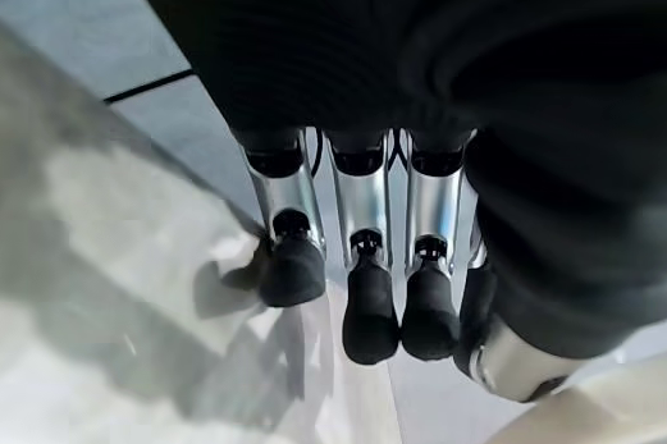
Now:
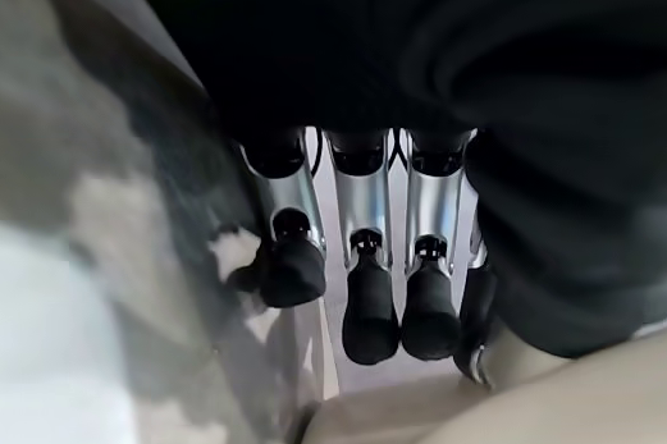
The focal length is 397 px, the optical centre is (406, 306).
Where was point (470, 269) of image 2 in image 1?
on the gripper
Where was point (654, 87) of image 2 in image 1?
on the gripper
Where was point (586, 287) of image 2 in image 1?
on the gripper
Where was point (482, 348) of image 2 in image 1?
on the gripper
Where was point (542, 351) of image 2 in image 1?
on the gripper
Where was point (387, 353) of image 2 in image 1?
on the gripper
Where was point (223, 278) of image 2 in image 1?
on the gripper
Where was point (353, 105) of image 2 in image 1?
on the gripper
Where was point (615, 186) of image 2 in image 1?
on the gripper
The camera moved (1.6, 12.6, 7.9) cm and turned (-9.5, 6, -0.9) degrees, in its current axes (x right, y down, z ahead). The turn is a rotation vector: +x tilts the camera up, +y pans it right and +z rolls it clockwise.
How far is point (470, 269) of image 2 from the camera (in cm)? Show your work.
Match in image 1: it moves with the camera, so can't triangulate
Depth by eye ≈ 13.1 cm
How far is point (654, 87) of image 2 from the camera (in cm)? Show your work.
Match in image 1: it moves with the camera, so can't triangulate
Depth by eye ≈ 4.5 cm
